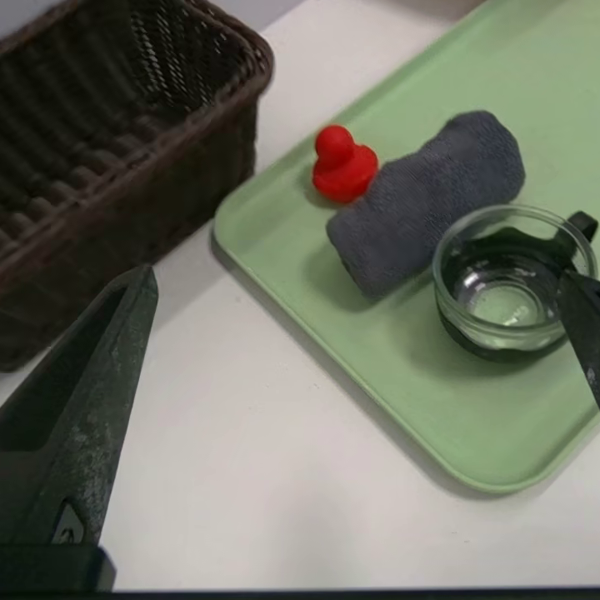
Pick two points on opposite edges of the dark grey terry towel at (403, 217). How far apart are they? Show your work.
Physical size ≈ 12.2 cm
Edge pixels: (345, 264), (510, 133)
Apparent size = √((510 - 345)² + (264 - 133)²) = 211 px
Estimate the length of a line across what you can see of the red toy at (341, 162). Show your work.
Physical size ≈ 4.0 cm
Edge pixels: (318, 191), (357, 144)
Apparent size = √((357 - 318)² + (191 - 144)²) = 61 px
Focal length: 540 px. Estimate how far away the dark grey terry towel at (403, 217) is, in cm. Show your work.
Depth = focal length · physical size / apparent size = 540 · 12.2 / 211 = 31.2 cm
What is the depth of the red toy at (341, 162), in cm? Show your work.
Depth = focal length · physical size / apparent size = 540 · 4.0 / 61 = 35.4 cm
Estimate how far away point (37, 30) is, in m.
0.375
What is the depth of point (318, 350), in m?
0.317
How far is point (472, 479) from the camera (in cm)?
25.4
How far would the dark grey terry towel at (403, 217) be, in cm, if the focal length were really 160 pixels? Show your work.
Depth = focal length · physical size / apparent size = 160 · 12.2 / 211 = 9.3 cm
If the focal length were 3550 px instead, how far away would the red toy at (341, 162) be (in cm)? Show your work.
Depth = focal length · physical size / apparent size = 3550 · 4.0 / 61 = 232.8 cm
